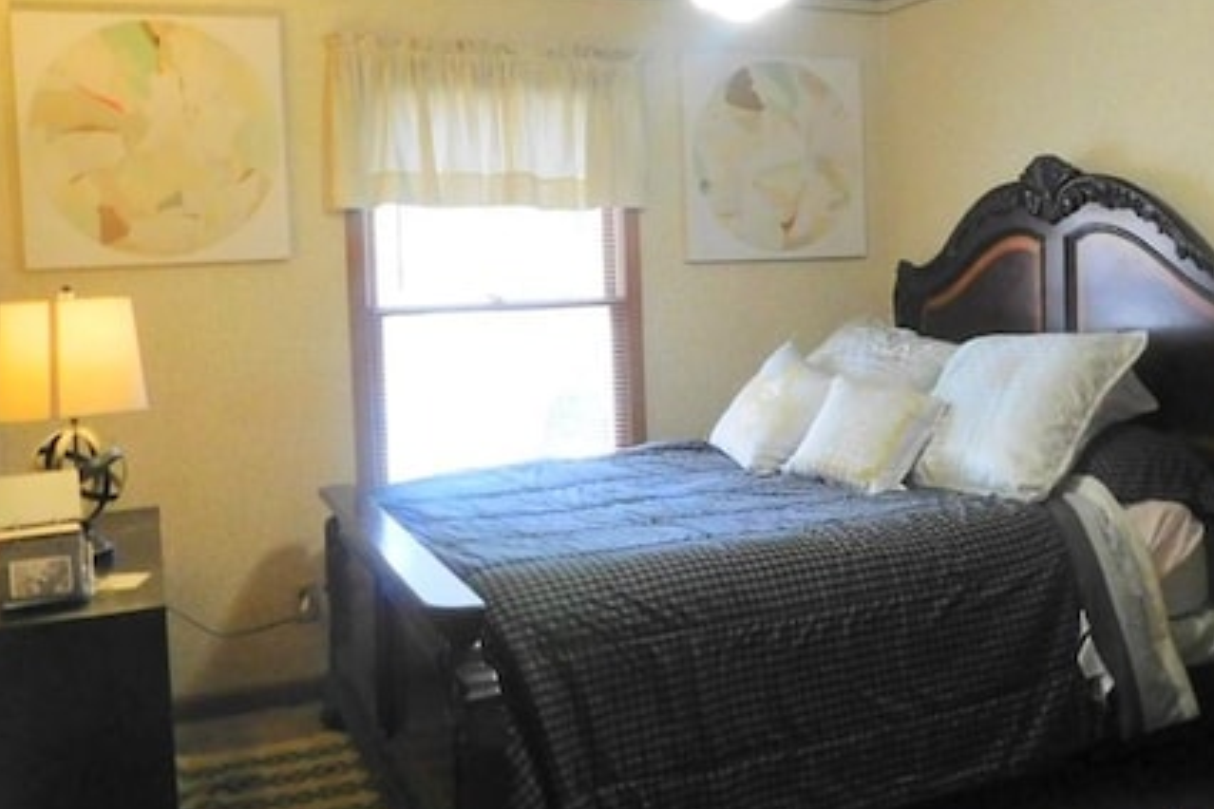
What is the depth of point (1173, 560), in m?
2.932
